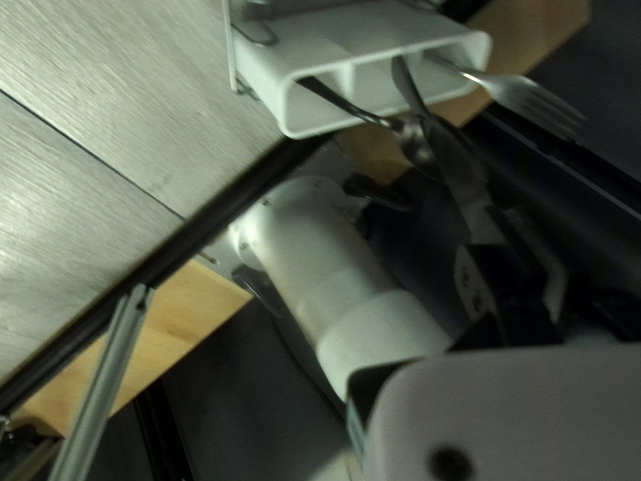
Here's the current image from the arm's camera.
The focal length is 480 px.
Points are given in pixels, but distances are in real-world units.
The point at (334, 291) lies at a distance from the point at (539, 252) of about 0.272 m.
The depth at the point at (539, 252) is 0.130 m.
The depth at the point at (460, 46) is 0.337 m.
